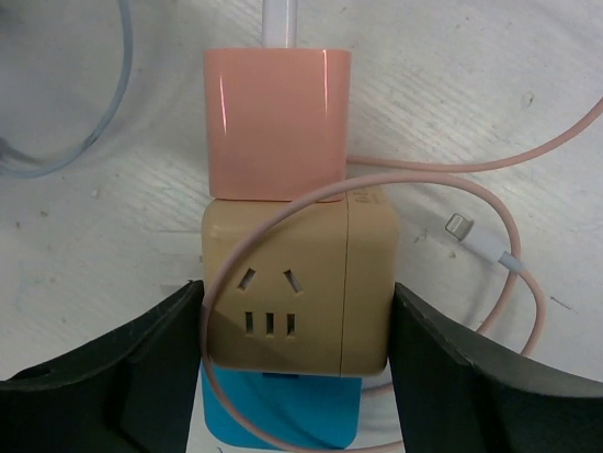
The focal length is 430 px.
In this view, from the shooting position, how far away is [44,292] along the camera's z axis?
0.673 feet

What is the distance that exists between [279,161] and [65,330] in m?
0.154

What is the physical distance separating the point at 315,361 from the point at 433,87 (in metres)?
0.113

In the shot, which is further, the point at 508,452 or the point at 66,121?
the point at 66,121

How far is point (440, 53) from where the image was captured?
167 millimetres

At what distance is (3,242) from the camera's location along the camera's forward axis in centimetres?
20.4

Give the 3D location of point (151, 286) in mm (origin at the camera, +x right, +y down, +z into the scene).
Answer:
(-69, 28, 197)

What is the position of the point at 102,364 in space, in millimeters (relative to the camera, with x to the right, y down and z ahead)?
(-36, 25, 77)

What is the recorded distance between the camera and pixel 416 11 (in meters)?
0.166

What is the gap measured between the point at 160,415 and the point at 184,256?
0.337 feet

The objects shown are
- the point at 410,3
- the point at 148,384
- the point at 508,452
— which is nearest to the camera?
the point at 508,452

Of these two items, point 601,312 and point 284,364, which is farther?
point 601,312

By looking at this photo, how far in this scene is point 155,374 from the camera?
0.305 feet

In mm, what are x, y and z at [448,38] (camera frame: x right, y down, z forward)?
(56, -71, 166)

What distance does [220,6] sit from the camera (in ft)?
0.574

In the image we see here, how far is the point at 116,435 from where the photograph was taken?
0.241ft

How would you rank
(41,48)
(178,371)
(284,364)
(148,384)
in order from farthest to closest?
(41,48), (284,364), (178,371), (148,384)

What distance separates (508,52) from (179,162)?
0.453 feet

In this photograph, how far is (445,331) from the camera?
0.098 metres

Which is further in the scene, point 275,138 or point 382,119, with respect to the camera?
point 382,119

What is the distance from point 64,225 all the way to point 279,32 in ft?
0.456

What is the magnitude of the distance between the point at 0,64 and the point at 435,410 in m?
0.221

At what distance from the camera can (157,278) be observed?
7.72 inches
